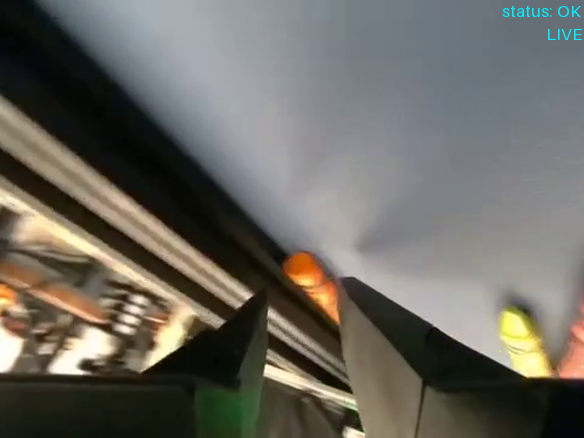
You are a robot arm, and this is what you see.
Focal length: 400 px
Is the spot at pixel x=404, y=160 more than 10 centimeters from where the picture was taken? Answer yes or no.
No

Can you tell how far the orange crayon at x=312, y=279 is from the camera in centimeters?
Roughly 12.4 centimeters

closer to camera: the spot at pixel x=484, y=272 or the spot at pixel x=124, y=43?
The spot at pixel x=124, y=43

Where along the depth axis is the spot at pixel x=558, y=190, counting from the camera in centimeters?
Roughly 6.6 centimeters

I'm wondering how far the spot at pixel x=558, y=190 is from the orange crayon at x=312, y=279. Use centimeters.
Roughly 7.3 centimeters

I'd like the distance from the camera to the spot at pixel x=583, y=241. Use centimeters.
Roughly 7.4 centimeters

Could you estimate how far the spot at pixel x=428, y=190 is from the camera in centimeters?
Roughly 7.8 centimeters

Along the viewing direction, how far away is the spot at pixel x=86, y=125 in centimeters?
Roughly 8.0 centimeters

